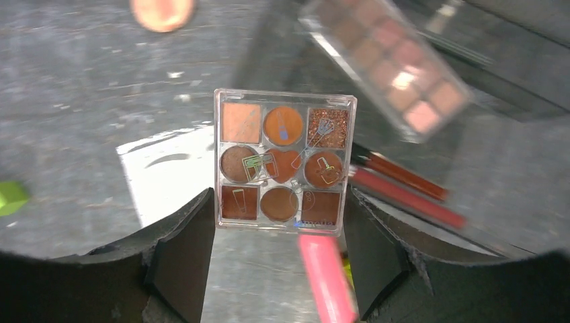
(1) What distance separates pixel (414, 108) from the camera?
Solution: I'd estimate 0.214 metres.
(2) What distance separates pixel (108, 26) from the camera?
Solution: I'd estimate 0.288 metres.
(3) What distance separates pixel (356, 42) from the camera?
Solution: I'd estimate 0.214 metres.
